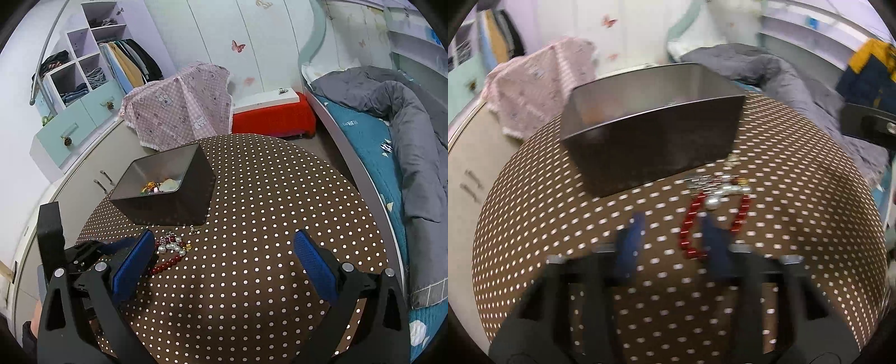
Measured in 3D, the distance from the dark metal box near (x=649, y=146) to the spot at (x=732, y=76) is 112.8 cm.
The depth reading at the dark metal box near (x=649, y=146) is 11.7 cm.
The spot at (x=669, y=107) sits 9.9 cm from the camera.
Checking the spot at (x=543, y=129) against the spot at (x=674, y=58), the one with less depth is the spot at (x=543, y=129).
